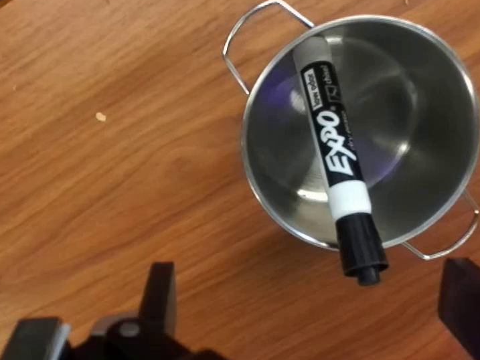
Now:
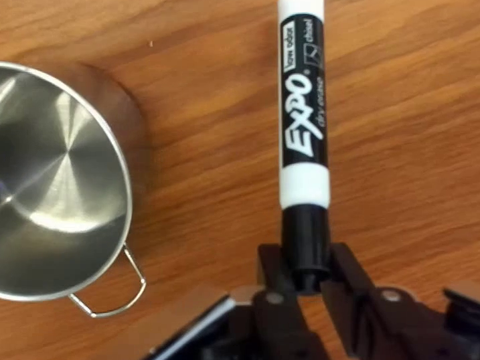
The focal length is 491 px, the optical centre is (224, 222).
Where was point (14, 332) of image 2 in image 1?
[277, 315]
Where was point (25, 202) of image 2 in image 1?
[293, 179]
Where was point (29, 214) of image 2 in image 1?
[298, 189]
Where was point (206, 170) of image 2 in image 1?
hidden
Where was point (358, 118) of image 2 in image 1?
out of view
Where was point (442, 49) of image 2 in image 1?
out of view
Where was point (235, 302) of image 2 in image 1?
on the gripper
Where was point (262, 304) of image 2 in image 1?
on the gripper
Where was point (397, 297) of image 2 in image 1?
on the gripper
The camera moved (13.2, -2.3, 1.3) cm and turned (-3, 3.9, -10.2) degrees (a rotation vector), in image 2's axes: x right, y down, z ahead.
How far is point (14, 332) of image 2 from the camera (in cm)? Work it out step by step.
Same point in image 1: (277, 315)
Lens distortion: small
Without the rotation = (277, 315) rotated by (3, -3.9, 10.2) degrees = (228, 293)
Disparity in x = 228 - 14 = 214 px
Pixels from centre = 228 - 224 = 4 px
Depth = (focal length · move right - pixels from centre · move ahead) / disparity = (491 · 13.2 - 4 · 1.3) / 214 = (6481.2 - 5.2) / 214 = 6476 / 214 = 30.3 cm
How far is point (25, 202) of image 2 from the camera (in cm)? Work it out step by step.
Same point in image 1: (293, 179)
Lens distortion: small
Without the rotation = (293, 179) rotated by (3, -3.9, 10.2) degrees = (268, 163)
Disparity in x = 268 - 25 = 243 px
Pixels from centre = 268 - 224 = 44 px
Depth = (focal length · move right - pixels from centre · move ahead) / disparity = (491 · 13.2 - 44 · 1.3) / 243 = (6481.2 - 57.2) / 243 = 6424 / 243 = 26.4 cm
